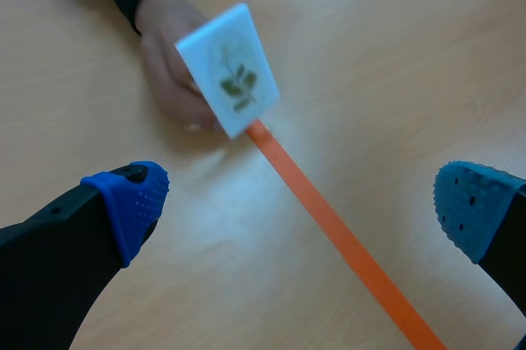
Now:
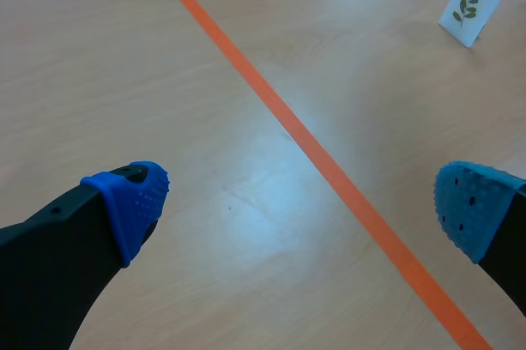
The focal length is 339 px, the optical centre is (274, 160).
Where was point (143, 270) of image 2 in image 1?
hidden
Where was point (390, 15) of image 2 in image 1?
[345, 2]
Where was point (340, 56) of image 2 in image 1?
[292, 42]
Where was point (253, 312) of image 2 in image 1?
[192, 303]
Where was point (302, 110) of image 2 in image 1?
hidden
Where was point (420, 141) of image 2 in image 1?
[368, 128]
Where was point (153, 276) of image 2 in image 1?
hidden
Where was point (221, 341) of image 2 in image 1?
[157, 334]
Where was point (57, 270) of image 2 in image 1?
on the gripper
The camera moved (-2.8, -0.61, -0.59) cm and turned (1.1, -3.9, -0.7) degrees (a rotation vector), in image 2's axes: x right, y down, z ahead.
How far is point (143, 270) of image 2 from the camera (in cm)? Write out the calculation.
Same point in image 1: hidden, so can't triangulate
Depth by eye ≈ 25.6 cm
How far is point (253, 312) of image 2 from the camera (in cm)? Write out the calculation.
Same point in image 1: (192, 303)
Lens distortion: small
Corrected for the turn = (192, 303) rotated by (-1.1, 3.9, 0.7) degrees = (214, 308)
Shift in x = 214 - 253 = -39 px
Pixels from centre = 214 - 274 = -60 px
Depth = (focal length · move right - pixels from centre · move ahead) / shift = (339 · (-2.8) - (-60) · (-0.59)) / (-39) = (-949.2 - 35.4) / (-39) = -984.6 / (-39) = 25.2 cm
